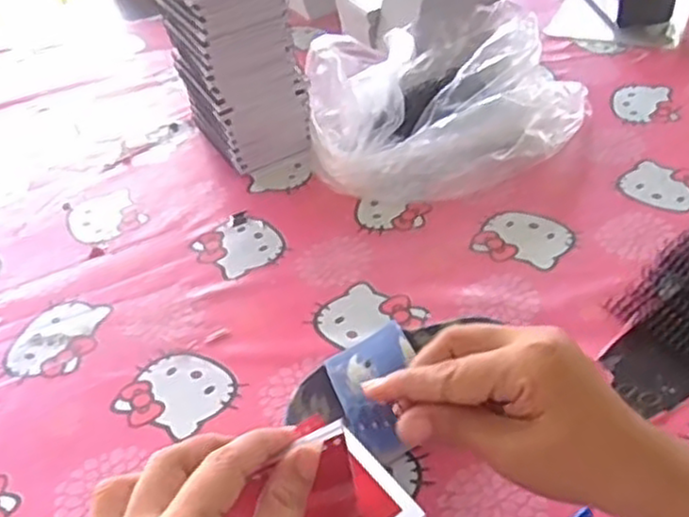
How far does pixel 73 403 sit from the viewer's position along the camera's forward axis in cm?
56.5

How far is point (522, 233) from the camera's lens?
646 millimetres

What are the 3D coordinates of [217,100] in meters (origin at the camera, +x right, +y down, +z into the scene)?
(-0.123, -0.154, 0.710)

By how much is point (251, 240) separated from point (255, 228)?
0.015m

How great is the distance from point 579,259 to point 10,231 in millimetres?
541

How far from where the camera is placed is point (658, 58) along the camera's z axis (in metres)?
0.856

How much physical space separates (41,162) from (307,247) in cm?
36.0

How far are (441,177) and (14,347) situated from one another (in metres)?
0.400

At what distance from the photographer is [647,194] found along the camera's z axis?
670 mm

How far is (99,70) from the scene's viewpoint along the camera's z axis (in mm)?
987

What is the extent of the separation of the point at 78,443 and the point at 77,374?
0.068 m

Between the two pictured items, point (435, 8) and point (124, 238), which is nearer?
point (124, 238)

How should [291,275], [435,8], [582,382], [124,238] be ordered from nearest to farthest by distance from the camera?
[582,382], [291,275], [124,238], [435,8]

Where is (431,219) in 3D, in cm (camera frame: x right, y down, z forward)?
(8.2, -3.7, 68.0)

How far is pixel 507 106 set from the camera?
68.2cm

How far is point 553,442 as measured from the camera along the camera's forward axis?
0.298 m

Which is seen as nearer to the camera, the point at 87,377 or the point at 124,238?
the point at 87,377

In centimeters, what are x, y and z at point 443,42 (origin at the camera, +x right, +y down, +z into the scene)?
(11.6, -25.2, 83.5)

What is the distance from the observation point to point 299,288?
2.064ft

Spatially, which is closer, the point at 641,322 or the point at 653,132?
the point at 641,322

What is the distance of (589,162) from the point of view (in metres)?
0.715

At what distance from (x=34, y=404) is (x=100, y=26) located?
758 mm

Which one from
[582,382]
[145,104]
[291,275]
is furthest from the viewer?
[145,104]
